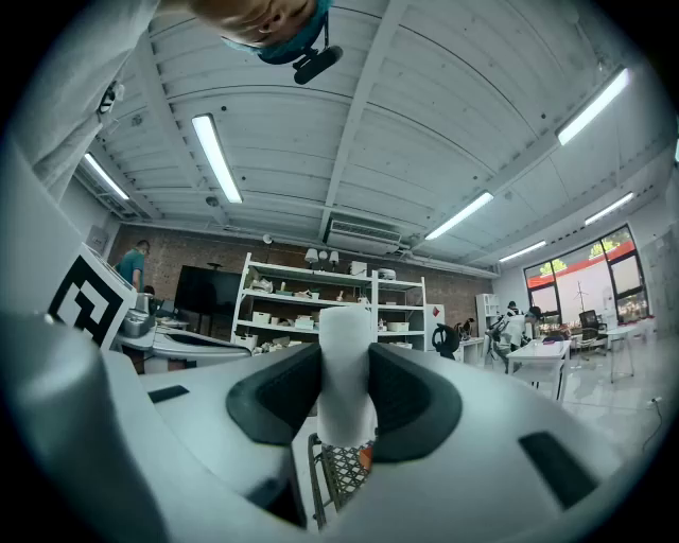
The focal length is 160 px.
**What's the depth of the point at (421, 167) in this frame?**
164.7 centimeters

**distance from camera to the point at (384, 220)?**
251.8 centimeters

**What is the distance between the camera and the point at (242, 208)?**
257.8 centimeters

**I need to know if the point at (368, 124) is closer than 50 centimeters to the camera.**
No

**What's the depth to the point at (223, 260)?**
270.7 centimeters

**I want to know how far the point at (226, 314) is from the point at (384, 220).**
294.1 centimeters

